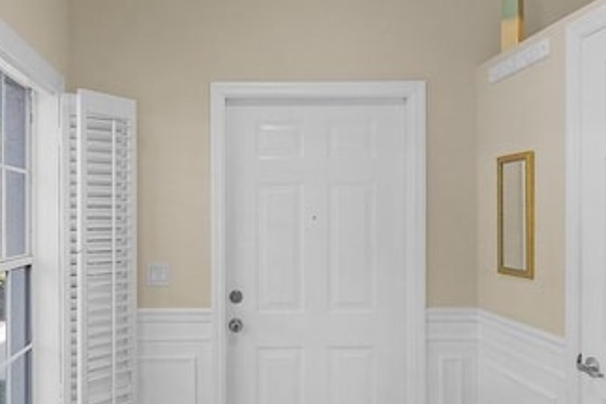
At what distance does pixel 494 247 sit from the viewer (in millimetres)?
3104

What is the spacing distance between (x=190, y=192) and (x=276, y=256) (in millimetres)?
533

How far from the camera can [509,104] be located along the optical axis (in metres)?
3.02

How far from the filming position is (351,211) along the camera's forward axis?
333cm

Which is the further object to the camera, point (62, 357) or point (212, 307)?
point (212, 307)

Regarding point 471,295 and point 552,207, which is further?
point 471,295

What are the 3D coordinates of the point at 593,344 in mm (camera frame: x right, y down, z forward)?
(979, 492, 2331)

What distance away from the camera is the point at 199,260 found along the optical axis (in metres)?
3.17

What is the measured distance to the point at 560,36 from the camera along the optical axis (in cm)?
261

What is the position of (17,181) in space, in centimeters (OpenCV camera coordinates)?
(-112, -8, 251)

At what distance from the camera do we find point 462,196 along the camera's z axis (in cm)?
334

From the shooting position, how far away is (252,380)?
128 inches

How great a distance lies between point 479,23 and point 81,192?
81.4 inches

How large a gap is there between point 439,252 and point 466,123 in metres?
0.64

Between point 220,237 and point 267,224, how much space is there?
0.26 m

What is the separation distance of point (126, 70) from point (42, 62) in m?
0.67

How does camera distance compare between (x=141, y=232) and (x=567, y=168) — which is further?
(x=141, y=232)

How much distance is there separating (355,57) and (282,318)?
4.33ft

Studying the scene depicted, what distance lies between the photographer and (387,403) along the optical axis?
10.8 ft

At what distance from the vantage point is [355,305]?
130 inches

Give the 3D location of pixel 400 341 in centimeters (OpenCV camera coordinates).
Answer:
(48, 70, 332)
